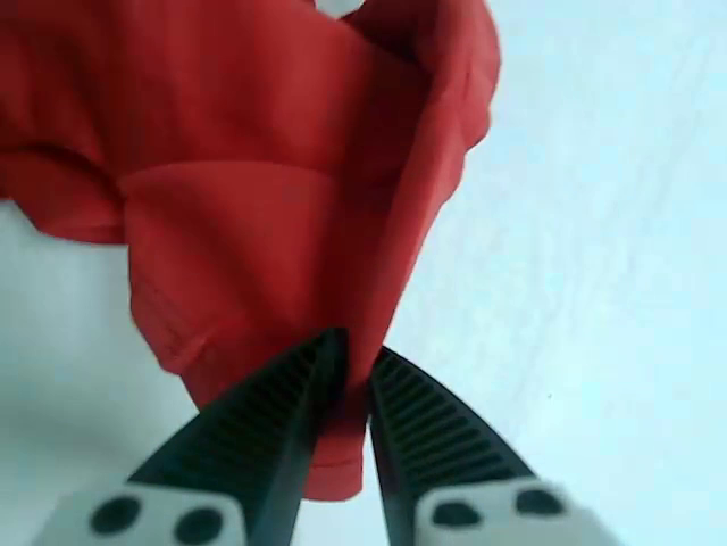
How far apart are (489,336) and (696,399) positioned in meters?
0.103

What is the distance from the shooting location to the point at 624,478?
24.7cm

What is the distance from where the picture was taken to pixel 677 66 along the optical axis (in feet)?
0.681

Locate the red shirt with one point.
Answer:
(262, 193)

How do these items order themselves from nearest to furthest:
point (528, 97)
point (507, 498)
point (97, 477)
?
point (507, 498), point (528, 97), point (97, 477)

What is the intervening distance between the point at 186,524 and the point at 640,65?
0.224 m

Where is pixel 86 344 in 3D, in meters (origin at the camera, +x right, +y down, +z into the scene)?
(-0.128, 0.031, 0.228)

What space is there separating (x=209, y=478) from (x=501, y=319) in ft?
0.552

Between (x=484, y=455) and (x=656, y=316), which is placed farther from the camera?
(x=656, y=316)

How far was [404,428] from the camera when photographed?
0.325ft

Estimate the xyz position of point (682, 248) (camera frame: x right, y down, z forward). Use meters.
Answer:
(0.133, -0.011, 0.223)

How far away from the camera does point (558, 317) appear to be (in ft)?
0.751

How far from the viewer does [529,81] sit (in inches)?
8.19

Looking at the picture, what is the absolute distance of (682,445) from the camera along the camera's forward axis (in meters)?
0.244

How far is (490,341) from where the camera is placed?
0.757ft

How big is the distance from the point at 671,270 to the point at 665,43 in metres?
0.094

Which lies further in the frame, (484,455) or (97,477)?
(97,477)

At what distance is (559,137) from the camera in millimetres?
212
